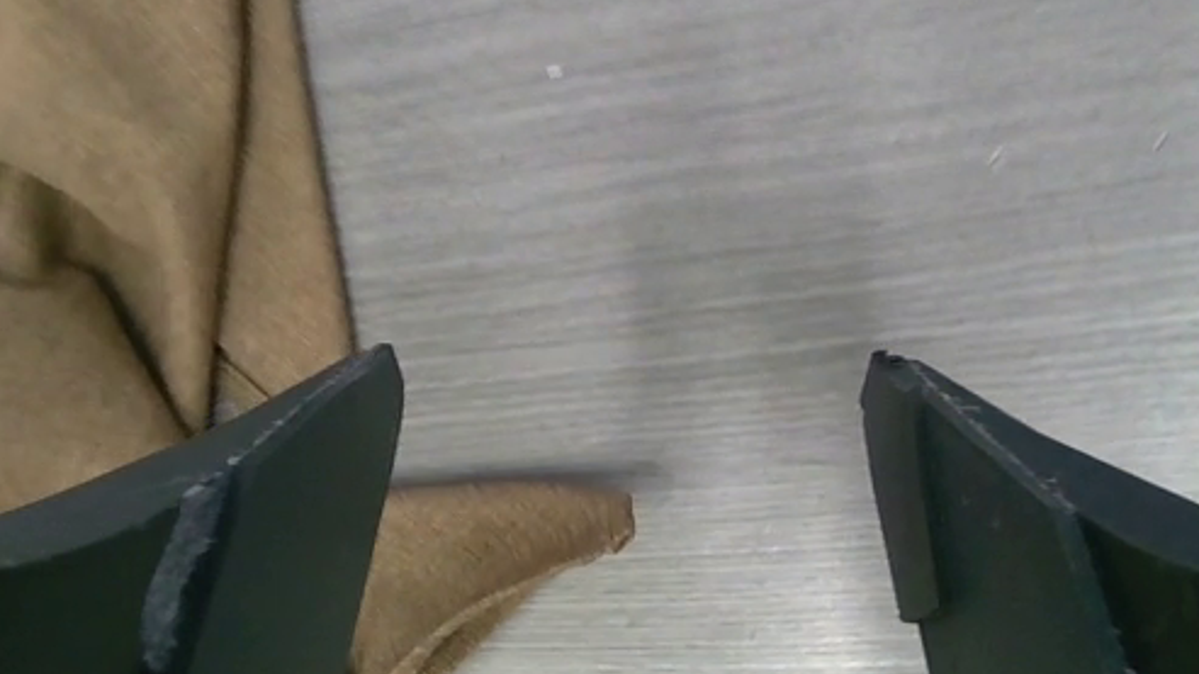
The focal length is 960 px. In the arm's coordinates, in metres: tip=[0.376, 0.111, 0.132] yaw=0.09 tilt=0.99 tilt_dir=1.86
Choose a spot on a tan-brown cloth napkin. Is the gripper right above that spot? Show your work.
Tan-brown cloth napkin: at (103, 254)
Where the gripper would land: (760, 369)
Gap right in the image ≈ -0.206 m
Gap up in the image ≈ 0.034 m
Image right, in the arm's axes = (cos(yaw), sin(yaw)) = (cos(0.09), sin(0.09)) = (0.996, 0.090)
Image up, in the arm's axes = (-sin(yaw), cos(yaw)) = (-0.090, 0.996)
Move = gap right * image right + gap up * image up = -0.206 * (0.996, 0.090) + 0.034 * (-0.090, 0.996) = (-0.208, 0.015) m
Target = tip + move = (0.376, 0.111) + (-0.208, 0.015) = (0.168, 0.126) m
Distance to move = sqrt((-0.208)^2 + 0.015^2) = 0.209 m
Lined up (within 0.02 m)? 0.209 >= 0.02, so no
